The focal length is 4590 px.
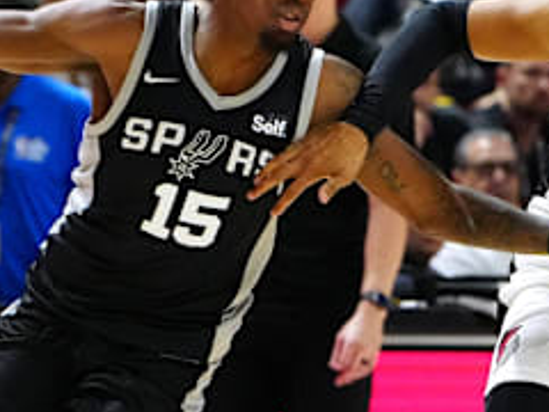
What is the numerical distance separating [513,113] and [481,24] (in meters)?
8.61

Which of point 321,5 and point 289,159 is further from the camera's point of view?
point 321,5

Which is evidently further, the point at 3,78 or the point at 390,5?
the point at 390,5

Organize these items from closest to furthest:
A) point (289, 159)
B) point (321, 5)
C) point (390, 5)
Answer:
point (289, 159) → point (321, 5) → point (390, 5)

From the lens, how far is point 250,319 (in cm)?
1372

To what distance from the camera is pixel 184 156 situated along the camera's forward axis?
10.6 m

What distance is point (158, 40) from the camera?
10.6 m

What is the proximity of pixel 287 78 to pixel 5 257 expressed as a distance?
3.75m

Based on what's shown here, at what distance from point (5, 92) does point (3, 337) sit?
3.56m

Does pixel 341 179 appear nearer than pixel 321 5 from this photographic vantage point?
Yes

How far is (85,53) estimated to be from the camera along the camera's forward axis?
10569mm

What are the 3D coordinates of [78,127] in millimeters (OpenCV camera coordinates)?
(-606, -244, 14218)

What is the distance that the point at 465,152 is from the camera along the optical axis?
57.3ft

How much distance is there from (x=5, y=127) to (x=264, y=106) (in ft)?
12.3

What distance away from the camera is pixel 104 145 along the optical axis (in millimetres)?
10705

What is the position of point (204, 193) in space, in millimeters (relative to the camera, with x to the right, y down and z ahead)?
(-162, -29, 10685)

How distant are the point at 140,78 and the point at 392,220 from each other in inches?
115

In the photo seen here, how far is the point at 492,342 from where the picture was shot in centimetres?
1497

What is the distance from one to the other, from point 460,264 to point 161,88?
6220mm

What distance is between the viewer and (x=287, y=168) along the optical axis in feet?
32.9

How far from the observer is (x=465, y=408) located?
14843 mm

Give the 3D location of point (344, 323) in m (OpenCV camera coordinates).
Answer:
(0.21, 0.36, 13.83)

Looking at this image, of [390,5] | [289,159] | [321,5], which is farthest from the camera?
[390,5]
